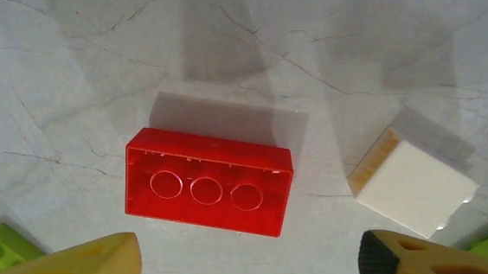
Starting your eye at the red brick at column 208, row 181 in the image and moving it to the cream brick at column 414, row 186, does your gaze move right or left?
right
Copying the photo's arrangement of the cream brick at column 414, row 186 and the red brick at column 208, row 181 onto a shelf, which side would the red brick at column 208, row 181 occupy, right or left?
left
